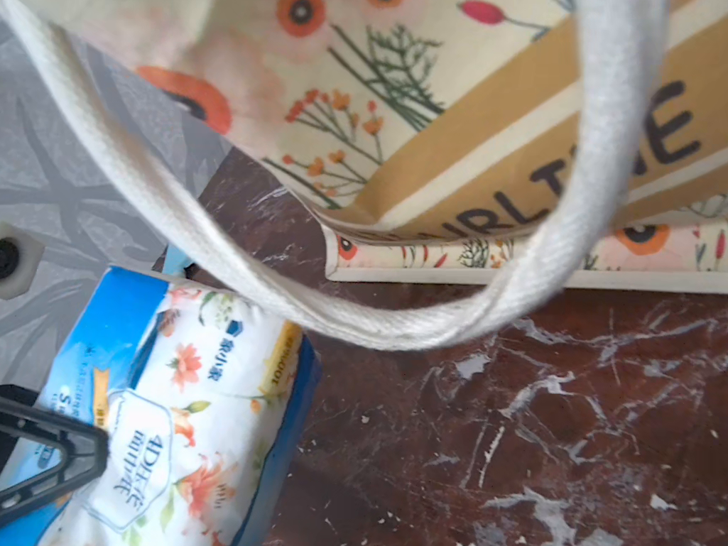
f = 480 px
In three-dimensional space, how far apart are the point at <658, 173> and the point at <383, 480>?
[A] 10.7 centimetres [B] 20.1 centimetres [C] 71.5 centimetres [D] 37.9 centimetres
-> B
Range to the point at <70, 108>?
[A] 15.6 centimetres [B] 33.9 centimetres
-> A
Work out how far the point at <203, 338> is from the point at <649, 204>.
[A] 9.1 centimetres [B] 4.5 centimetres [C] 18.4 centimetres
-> C
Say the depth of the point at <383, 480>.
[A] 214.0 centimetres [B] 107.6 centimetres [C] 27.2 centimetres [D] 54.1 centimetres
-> C
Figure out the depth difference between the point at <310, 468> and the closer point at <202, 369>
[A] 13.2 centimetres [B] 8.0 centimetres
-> A
